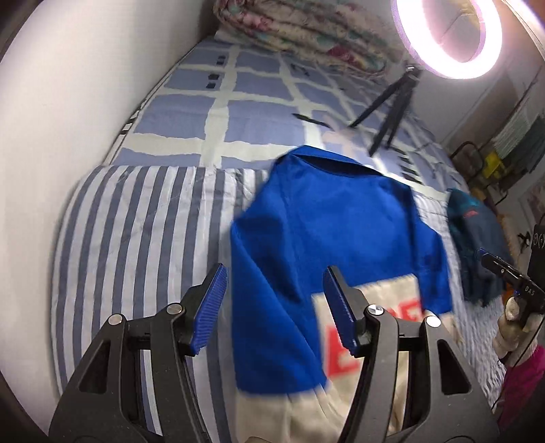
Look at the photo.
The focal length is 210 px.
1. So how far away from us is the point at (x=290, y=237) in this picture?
Roughly 0.182 metres.
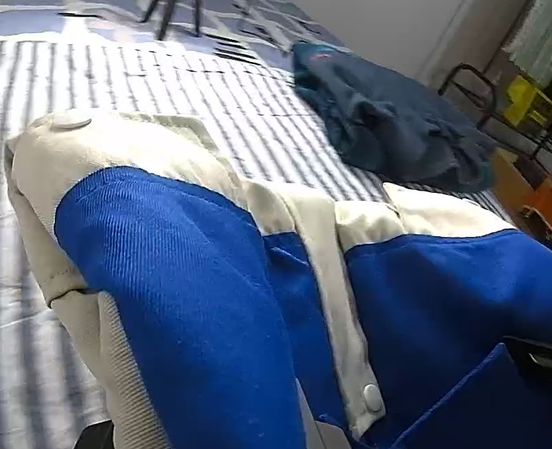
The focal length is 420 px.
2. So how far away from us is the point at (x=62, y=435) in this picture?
Roughly 0.156 metres.
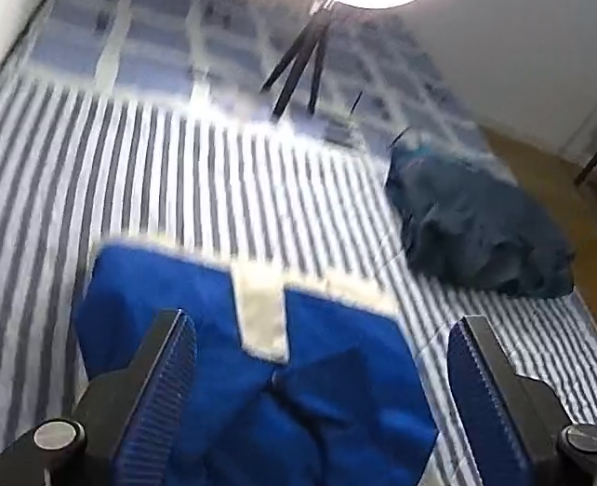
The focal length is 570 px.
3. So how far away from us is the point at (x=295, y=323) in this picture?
Roughly 0.533 metres.
